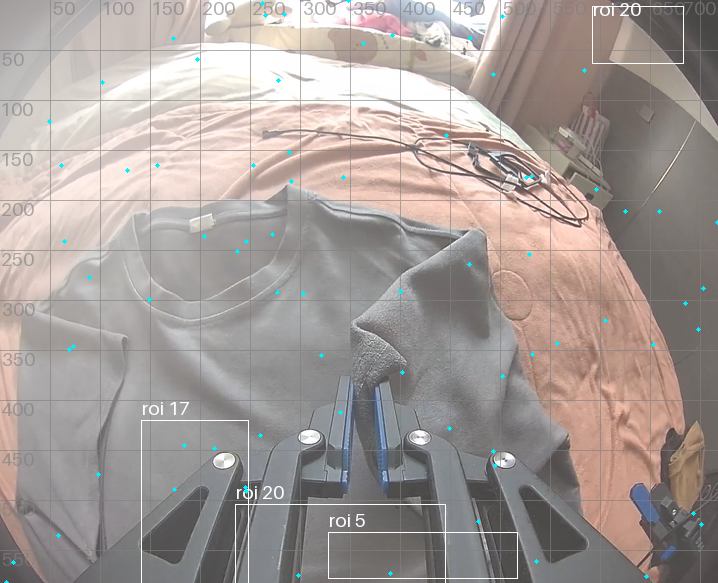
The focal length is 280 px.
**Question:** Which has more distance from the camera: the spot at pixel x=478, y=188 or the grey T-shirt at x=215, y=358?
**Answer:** the spot at pixel x=478, y=188

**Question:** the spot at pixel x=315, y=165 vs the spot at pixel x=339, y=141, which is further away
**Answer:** the spot at pixel x=339, y=141

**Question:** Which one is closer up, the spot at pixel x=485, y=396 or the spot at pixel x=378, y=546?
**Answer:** the spot at pixel x=378, y=546

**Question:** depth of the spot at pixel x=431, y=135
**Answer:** approximately 410 mm

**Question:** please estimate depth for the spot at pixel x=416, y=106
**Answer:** approximately 497 mm

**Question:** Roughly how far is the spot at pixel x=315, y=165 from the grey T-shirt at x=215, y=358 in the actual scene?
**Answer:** approximately 236 mm

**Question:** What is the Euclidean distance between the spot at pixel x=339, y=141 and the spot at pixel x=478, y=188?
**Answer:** approximately 204 mm

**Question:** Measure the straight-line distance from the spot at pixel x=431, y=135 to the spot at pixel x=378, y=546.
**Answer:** approximately 552 mm

